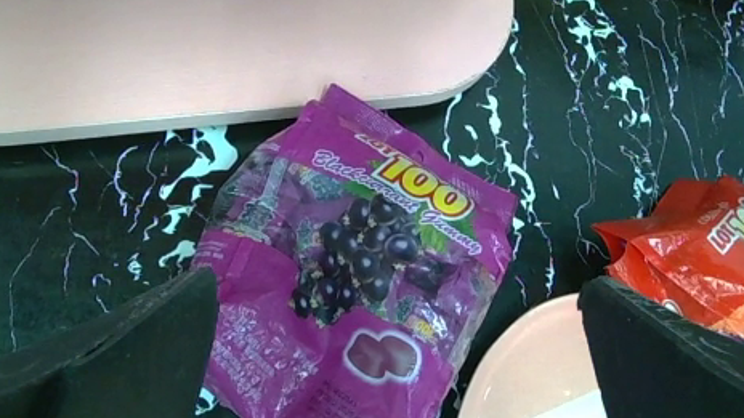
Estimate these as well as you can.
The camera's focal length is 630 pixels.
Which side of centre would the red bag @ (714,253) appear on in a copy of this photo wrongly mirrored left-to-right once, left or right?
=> left
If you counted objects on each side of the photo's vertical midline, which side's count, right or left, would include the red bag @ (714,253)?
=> right
